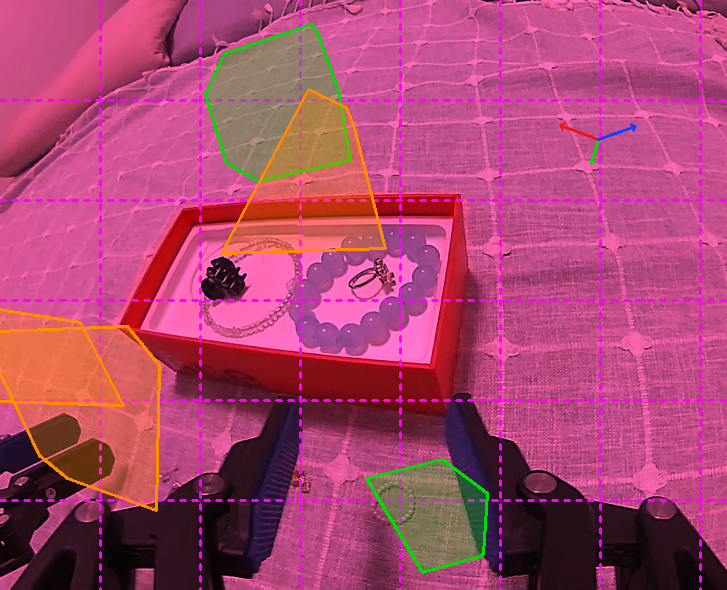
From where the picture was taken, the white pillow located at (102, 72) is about 667 millimetres away.
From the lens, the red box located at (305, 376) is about 186 millimetres away.
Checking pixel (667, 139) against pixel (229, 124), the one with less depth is pixel (667, 139).
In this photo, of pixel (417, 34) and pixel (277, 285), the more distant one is pixel (417, 34).
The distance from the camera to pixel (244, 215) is 243 millimetres.
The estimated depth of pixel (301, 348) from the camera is 194 millimetres.
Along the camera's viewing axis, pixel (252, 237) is 246 millimetres out.
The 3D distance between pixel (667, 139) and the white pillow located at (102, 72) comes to 964 millimetres.
